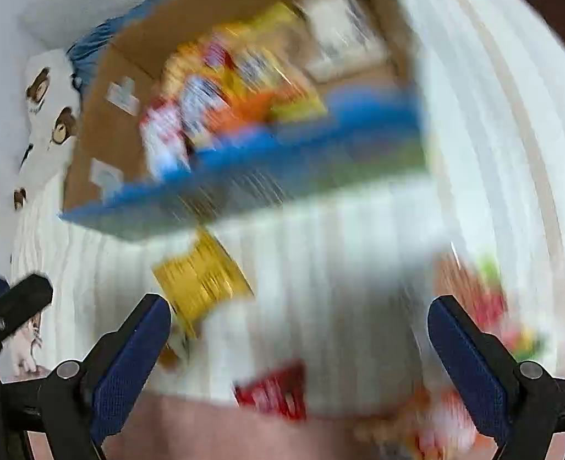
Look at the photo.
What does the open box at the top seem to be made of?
Cardboard
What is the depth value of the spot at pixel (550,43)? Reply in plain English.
Somewhere near 20.4 cm.
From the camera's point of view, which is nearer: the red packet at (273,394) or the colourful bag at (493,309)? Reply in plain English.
Closer: the colourful bag
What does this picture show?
An open box with a blue front holds colourful packets, with more small packets scattered on a pale surface in front of it and dark gripper parts at the edges.
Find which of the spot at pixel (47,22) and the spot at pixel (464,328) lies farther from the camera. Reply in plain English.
The spot at pixel (47,22), by depth.
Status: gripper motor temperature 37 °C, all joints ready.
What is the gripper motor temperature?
37 °C
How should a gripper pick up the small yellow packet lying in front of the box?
Pinch it gently by its edges so the wrapper and its contents aren't crushed.
